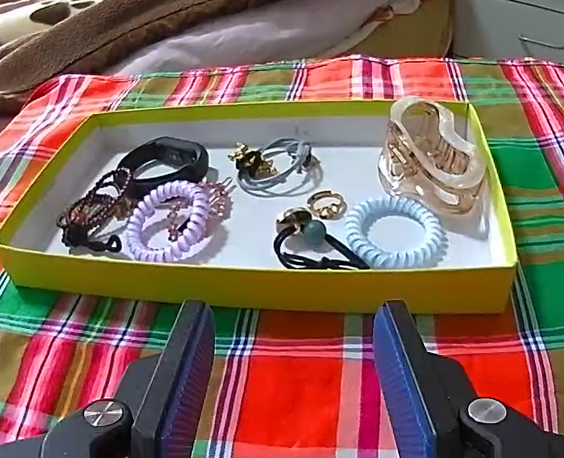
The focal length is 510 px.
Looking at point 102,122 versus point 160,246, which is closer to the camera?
point 160,246

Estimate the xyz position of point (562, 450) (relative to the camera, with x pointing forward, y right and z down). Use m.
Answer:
(0.072, 0.047, 0.039)

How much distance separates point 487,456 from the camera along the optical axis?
72mm

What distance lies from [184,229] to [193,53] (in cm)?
40.3

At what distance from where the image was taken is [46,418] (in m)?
0.21

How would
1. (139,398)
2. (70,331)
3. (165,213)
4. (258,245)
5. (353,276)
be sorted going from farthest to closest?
1. (165,213)
2. (258,245)
3. (70,331)
4. (353,276)
5. (139,398)

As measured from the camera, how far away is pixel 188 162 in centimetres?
33.6

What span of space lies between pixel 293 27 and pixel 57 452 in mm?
693

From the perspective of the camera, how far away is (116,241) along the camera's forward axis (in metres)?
0.28

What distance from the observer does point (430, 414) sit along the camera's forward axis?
0.08 m

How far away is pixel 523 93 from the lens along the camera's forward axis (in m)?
0.37

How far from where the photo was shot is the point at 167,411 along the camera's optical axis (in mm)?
84

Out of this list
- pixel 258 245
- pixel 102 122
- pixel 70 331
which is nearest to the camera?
pixel 70 331

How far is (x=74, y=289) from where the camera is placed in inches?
10.49

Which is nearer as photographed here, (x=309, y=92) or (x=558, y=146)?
(x=558, y=146)

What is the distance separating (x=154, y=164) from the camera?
357mm

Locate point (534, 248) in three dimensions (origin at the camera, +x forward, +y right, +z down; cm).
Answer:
(25.7, 13.9, 1.3)

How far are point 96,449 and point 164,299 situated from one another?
0.19 m

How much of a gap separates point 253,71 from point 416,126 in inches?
7.70

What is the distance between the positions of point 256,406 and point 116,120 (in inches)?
9.81

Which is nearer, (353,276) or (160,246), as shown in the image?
(353,276)

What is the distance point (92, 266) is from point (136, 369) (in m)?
0.17

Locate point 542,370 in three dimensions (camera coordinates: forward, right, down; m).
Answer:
(0.202, 0.116, 0.066)
